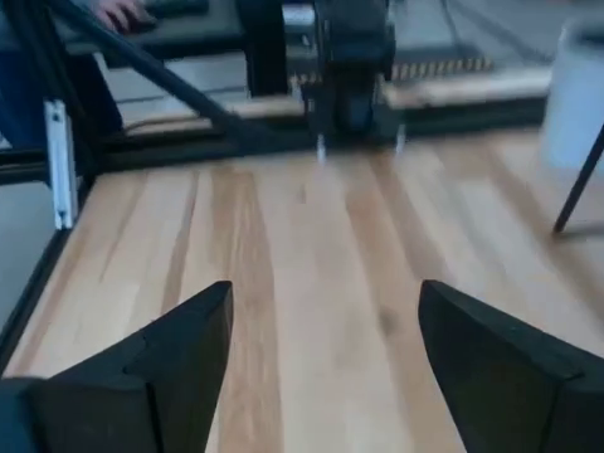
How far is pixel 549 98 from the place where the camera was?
1.591ft

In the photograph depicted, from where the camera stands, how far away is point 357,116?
54.7 centimetres

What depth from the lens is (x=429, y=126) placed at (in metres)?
0.573

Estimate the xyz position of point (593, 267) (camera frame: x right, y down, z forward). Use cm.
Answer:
(27.4, 3.9, 38.9)

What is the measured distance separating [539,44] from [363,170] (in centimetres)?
299.2

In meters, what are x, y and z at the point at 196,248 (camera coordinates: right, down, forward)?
(-0.114, 0.024, 0.440)

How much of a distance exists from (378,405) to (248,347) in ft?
0.375

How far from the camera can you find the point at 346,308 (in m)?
0.370

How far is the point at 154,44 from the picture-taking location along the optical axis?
0.783m

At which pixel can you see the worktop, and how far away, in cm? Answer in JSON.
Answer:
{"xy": [297, 239], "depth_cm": 44.1}

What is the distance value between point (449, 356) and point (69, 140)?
1.744ft

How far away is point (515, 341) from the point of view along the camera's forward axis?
7.1 centimetres

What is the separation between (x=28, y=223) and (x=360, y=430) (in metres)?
0.458

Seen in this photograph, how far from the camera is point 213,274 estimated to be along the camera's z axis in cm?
41.0

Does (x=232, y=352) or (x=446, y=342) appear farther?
(x=232, y=352)

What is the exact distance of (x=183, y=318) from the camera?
0.079 metres

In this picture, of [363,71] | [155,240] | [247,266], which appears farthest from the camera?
[363,71]

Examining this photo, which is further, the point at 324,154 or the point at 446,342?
the point at 324,154
